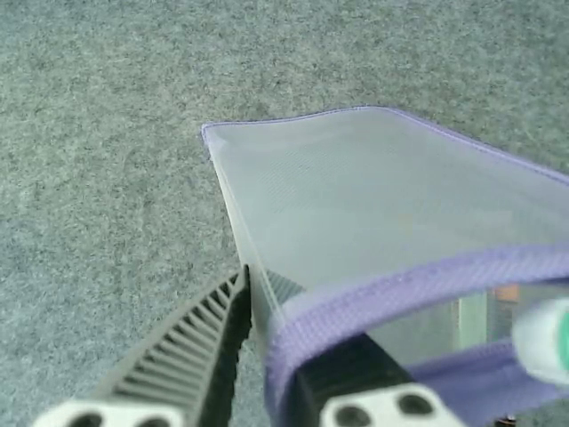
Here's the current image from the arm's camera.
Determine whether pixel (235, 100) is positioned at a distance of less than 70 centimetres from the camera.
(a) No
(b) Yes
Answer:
(b)
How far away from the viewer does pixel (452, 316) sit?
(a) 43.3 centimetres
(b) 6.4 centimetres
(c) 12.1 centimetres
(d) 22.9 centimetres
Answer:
(d)
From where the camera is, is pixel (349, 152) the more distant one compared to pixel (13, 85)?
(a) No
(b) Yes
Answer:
(a)
